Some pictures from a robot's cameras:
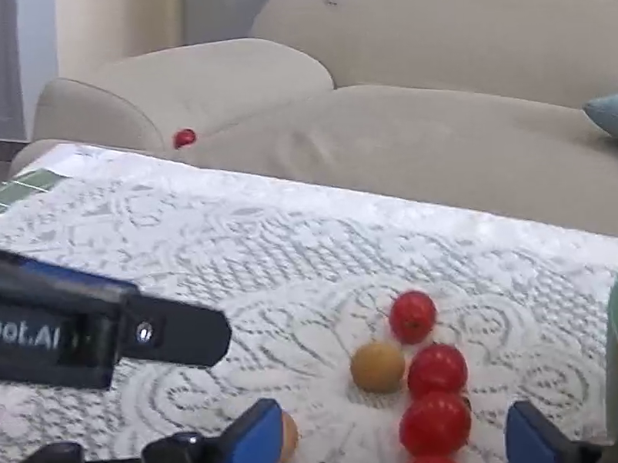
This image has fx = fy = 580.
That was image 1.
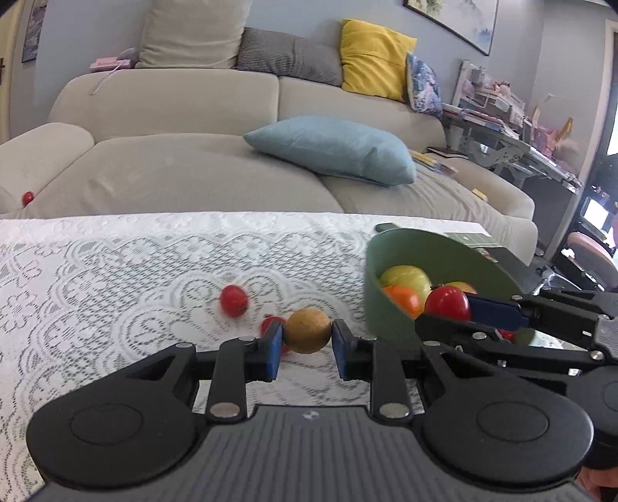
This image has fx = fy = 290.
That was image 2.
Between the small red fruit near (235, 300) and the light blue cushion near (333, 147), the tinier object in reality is the small red fruit.
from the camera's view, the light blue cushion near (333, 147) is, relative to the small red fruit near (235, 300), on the right.
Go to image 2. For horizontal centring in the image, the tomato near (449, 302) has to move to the left.
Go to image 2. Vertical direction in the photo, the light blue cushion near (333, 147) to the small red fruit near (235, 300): down.
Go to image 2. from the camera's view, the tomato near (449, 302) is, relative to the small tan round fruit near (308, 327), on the right.
